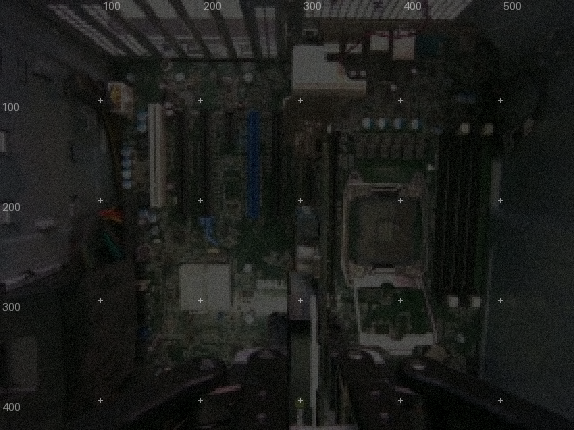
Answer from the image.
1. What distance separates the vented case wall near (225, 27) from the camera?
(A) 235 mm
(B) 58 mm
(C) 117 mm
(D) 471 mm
(A) 235 mm
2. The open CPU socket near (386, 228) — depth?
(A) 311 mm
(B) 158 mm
(A) 311 mm
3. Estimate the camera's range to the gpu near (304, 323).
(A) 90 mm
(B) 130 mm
(B) 130 mm
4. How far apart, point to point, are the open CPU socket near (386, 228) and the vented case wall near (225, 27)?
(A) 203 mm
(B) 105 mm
(A) 203 mm
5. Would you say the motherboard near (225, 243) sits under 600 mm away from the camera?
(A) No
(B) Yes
(B) Yes
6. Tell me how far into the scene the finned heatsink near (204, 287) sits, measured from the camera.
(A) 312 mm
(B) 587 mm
(A) 312 mm
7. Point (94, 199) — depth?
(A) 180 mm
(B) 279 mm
(B) 279 mm
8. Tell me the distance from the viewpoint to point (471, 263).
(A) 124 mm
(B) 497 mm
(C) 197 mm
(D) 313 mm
(D) 313 mm
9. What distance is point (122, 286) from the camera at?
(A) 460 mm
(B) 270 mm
(B) 270 mm
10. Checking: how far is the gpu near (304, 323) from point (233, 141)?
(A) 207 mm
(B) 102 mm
(A) 207 mm
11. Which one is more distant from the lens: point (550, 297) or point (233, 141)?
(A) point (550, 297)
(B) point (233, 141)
(B) point (233, 141)
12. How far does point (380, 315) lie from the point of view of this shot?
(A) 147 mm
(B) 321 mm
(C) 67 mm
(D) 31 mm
(B) 321 mm
